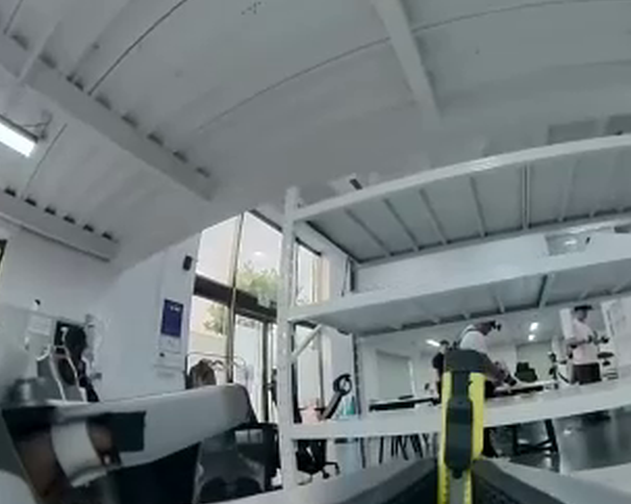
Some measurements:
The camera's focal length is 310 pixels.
<question>Depth estimate for the surface at (173, 280), please. Report lengths in centimetres.</question>
<answer>Approximately 451 centimeters.</answer>
<question>Tell me the distance from the camera to the small yellow utility knife located at (457, 486). Report lengths in centimetres.</question>
<answer>Approximately 8 centimeters.</answer>
<question>camera to the surface at (529, 440) distance pls
Report lengths in centimetres.</question>
<answer>Approximately 254 centimeters.</answer>
<question>How far are the surface at (582, 436) and the small yellow utility knife located at (457, 486) from each other? Report lengths in centimetres.</question>
<answer>Approximately 395 centimeters.</answer>
<question>Need to know the nearer one: the surface at (263, 234) or the surface at (600, 51).</question>
<answer>The surface at (600, 51).</answer>
<question>Now find how far the surface at (263, 340) is from the surface at (263, 234). Report lengths in centimetres.</question>
<answer>Approximately 211 centimeters.</answer>
<question>what's the real distance the surface at (529, 440) to the surface at (242, 234)
Report lengths in centimetres.</question>
<answer>Approximately 578 centimeters.</answer>
<question>Is it the surface at (582, 436) or the surface at (263, 340) that's closer to the camera?</question>
<answer>The surface at (582, 436).</answer>
